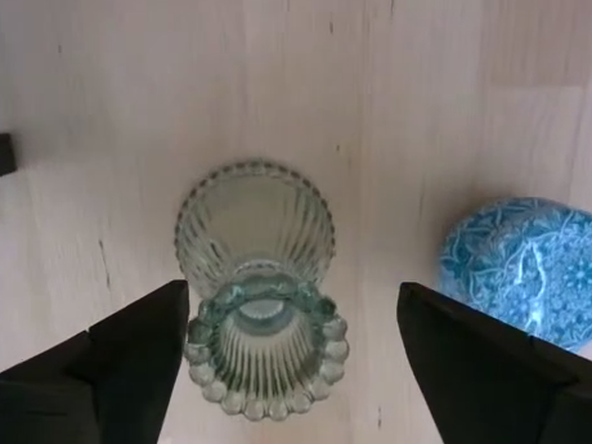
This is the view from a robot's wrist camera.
<question>In this picture, how far from the camera is the surface at (x=457, y=152)?
A: 73.2 cm
B: 36.8 cm
C: 9.3 cm
D: 18.5 cm</question>
<answer>D</answer>
<question>Give me the depth of the surface at (x=413, y=124).
A: 8.7 cm
B: 17.9 cm</question>
<answer>B</answer>
<question>Estimate how far the surface at (x=568, y=364) lies from the surface at (x=413, y=124) in the physical scene.
A: 20.5 cm
B: 12.8 cm</question>
<answer>B</answer>
